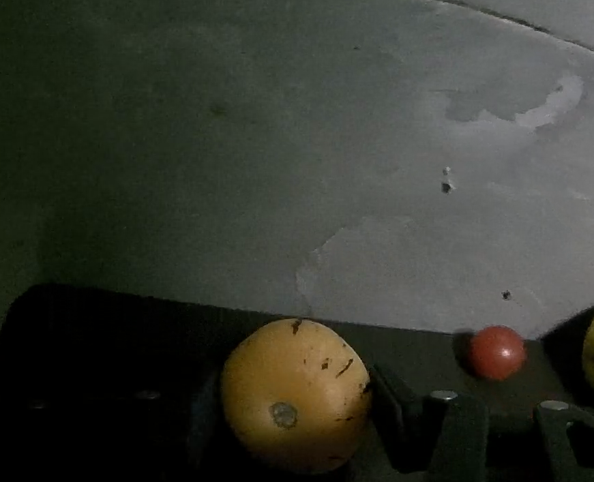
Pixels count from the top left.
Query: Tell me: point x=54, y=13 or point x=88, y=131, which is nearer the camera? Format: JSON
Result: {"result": "point x=54, y=13"}
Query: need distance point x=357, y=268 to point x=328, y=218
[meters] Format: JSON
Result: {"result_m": 0.031}
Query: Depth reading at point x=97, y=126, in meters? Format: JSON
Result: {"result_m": 0.186}
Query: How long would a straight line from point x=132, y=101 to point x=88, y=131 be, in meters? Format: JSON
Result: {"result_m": 0.024}
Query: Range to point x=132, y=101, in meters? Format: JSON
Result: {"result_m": 0.179}
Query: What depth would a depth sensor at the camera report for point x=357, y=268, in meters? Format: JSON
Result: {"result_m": 0.229}
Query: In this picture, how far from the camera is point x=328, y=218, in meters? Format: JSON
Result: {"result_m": 0.212}
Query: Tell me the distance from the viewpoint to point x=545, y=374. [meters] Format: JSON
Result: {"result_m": 0.226}
